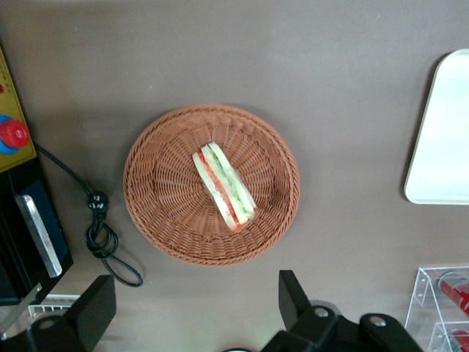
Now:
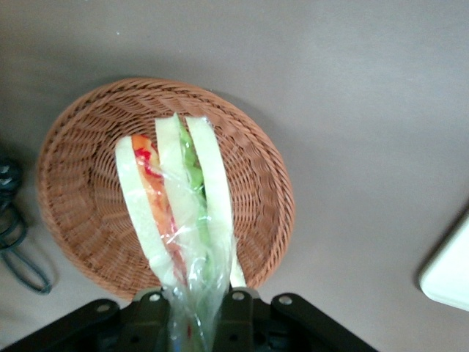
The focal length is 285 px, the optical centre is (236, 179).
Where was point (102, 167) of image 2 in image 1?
[161, 177]
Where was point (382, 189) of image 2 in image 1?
[353, 134]
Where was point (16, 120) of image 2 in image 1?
[96, 163]
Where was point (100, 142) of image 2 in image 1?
[155, 160]
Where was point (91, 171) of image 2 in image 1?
[154, 181]
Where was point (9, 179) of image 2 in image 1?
[102, 204]
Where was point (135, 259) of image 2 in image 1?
[198, 237]
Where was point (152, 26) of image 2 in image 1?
[171, 75]
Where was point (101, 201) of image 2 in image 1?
[165, 201]
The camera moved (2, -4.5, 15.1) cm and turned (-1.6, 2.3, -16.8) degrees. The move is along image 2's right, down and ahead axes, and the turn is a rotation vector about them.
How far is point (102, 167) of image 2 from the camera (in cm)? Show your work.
Same point in image 1: (161, 177)
Lens distortion: small
Corrected for the turn = (161, 177) rotated by (1.6, -2.3, 16.8) degrees = (154, 146)
Disparity in x = 154 - 102 = 52 px
Pixels from centre = 154 - 236 = -82 px
Depth = (focal length * move right - pixels from centre * move ahead) / disparity = (285 * 2 - (-82) * 15.1) / 52 = (570 - (-1238.2)) / 52 = 1808.2 / 52 = 34.8 cm
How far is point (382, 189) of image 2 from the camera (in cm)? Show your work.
Same point in image 1: (353, 134)
Lens distortion: small
Corrected for the turn = (353, 134) rotated by (1.6, -2.3, 16.8) degrees = (349, 160)
Disparity in x = 349 - 382 = -33 px
Pixels from centre = 349 - 236 = 113 px
Depth = (focal length * move right - pixels from centre * move ahead) / disparity = (285 * 2 - 113 * 15.1) / (-33) = (570 - 1706.3) / (-33) = -1136.3 / (-33) = 34.4 cm
